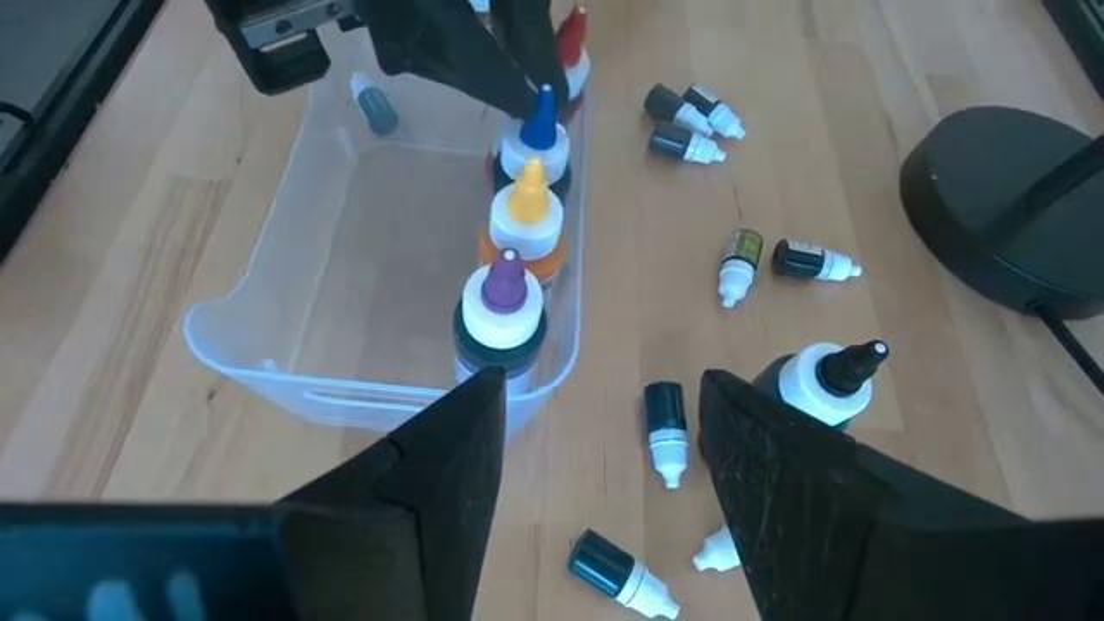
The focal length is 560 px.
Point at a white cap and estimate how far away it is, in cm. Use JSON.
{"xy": [668, 440], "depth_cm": 25.7}
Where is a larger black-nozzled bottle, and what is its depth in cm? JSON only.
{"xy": [818, 378], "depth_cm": 19.2}
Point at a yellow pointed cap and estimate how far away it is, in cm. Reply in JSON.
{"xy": [526, 206], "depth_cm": 19.8}
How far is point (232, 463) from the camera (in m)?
0.248
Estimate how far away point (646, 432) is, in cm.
27.4
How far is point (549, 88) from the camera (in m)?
0.206
